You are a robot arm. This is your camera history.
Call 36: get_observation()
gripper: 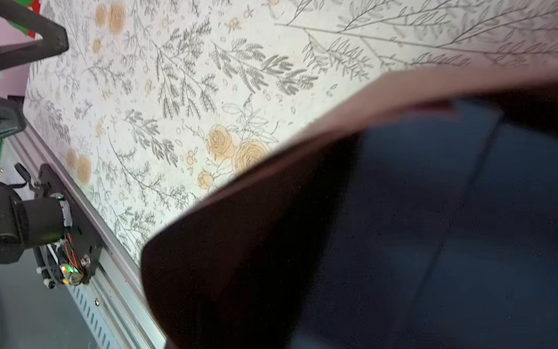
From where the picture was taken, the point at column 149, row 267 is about 81 millimeters away.
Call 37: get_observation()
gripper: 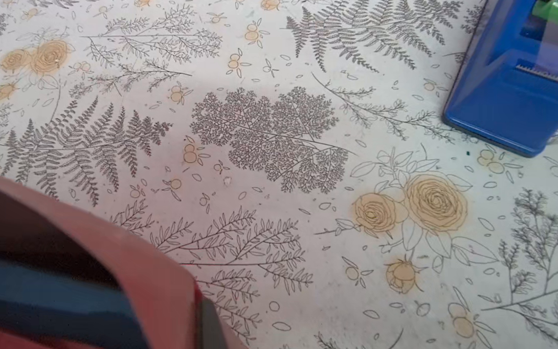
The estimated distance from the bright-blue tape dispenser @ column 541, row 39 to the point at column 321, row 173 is 165 millimeters.
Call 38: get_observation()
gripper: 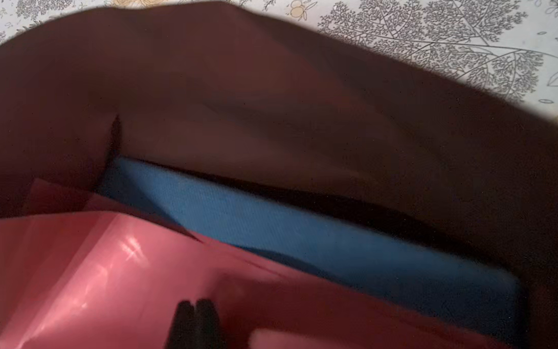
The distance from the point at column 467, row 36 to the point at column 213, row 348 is 246 millimeters.
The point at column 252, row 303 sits 101 millimeters from the camera.
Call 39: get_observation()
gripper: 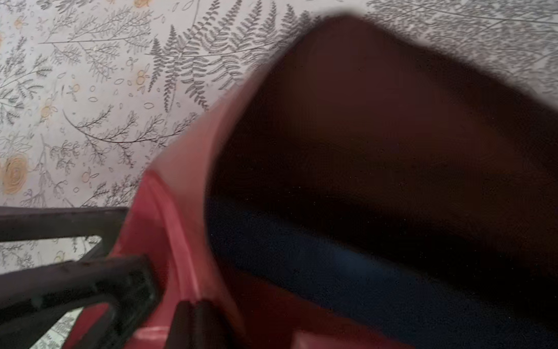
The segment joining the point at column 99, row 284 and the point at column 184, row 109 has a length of 190 millimeters.
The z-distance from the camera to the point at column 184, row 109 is 264 millimeters.
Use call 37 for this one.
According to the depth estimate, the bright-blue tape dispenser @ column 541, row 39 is 268 millimeters from the camera.
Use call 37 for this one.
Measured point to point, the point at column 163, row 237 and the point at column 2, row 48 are 282 millimeters apart.
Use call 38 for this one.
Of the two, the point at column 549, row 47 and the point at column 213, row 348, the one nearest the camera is the point at column 213, row 348.
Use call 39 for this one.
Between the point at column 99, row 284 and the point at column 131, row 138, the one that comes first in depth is the point at column 99, row 284.
